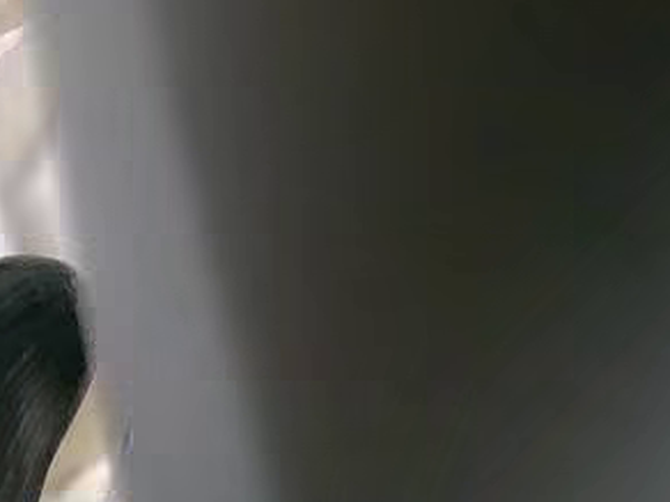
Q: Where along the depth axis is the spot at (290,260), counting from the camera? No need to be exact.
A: Somewhere near 7 centimeters.
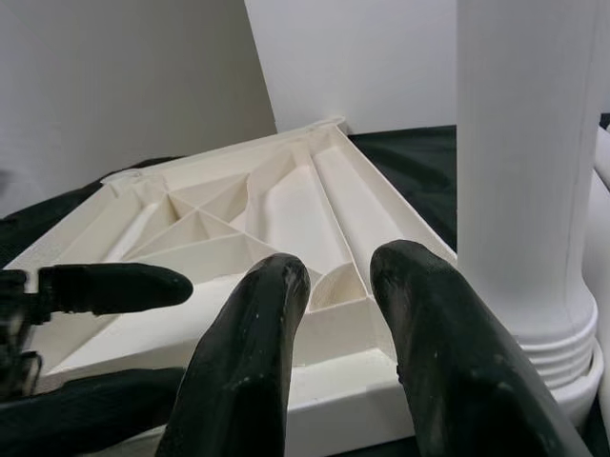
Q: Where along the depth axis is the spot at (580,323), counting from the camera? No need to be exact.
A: Somewhere near 12 centimeters.
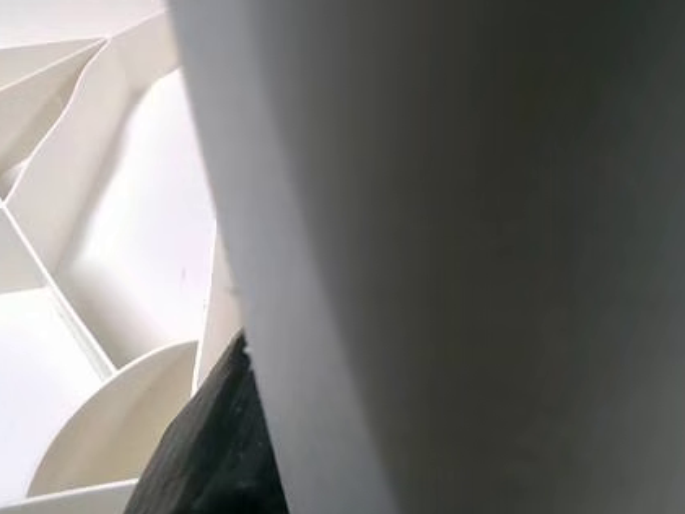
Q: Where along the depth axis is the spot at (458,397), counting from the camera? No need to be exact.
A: Somewhere near 6 centimeters.
